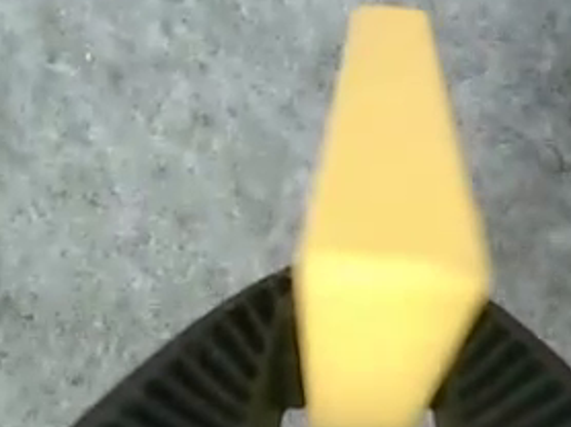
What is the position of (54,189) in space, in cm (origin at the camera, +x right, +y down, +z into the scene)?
(-4.1, -0.5, 17.4)

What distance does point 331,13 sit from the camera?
167 millimetres

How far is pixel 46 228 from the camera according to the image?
0.175 metres

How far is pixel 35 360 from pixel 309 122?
65 mm

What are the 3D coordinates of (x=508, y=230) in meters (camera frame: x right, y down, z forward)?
(0.041, 0.004, 0.170)

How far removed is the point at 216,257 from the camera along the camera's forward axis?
0.175m

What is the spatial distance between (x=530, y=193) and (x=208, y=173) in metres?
0.060

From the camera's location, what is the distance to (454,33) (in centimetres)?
16.6

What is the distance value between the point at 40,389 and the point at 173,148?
1.96 inches

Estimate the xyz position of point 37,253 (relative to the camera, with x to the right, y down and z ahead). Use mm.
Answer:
(-44, 7, 176)

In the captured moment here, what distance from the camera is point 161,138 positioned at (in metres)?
0.172

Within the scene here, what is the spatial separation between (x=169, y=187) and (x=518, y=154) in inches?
2.53

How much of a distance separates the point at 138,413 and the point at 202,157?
81mm

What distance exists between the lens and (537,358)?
4.23 inches

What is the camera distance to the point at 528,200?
6.64 inches

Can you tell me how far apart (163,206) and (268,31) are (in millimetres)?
37

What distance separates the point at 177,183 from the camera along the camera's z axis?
0.173m

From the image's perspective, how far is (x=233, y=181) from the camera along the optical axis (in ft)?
0.565
